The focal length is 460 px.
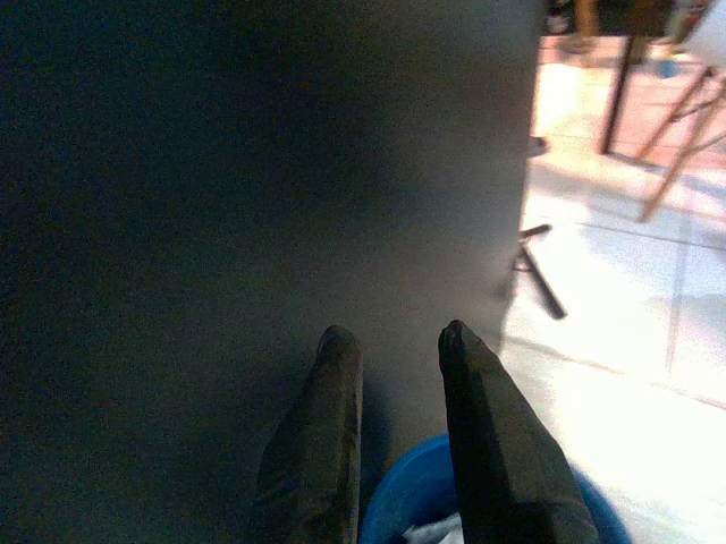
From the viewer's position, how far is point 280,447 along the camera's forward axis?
6.8 cm

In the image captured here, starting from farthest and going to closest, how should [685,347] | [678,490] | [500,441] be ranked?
1. [685,347]
2. [678,490]
3. [500,441]

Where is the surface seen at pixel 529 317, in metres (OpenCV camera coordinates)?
(0.344, 0.100, 0.973)

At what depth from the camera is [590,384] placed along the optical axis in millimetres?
854

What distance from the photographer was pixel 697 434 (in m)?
0.775

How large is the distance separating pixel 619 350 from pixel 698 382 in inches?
5.31

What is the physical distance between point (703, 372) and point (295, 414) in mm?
1024

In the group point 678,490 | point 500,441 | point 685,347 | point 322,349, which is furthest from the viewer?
point 685,347

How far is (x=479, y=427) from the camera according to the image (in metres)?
0.070

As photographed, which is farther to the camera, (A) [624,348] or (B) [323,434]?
(A) [624,348]

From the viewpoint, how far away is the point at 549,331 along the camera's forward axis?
945 millimetres

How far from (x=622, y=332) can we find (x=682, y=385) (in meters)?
0.139

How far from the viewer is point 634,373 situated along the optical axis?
0.863 metres

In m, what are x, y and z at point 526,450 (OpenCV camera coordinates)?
(0.023, 0.026, 0.065)

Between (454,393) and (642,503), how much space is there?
2.697 feet

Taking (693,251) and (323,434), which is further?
(693,251)

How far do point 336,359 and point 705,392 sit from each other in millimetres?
987

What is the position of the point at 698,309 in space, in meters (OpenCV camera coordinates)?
(0.692, 0.082, 0.954)

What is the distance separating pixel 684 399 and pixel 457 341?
0.939 meters

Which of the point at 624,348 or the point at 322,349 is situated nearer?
the point at 322,349

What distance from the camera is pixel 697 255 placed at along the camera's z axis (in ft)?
3.503

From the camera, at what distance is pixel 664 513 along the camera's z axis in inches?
27.43

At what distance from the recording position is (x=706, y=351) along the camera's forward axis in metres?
0.884
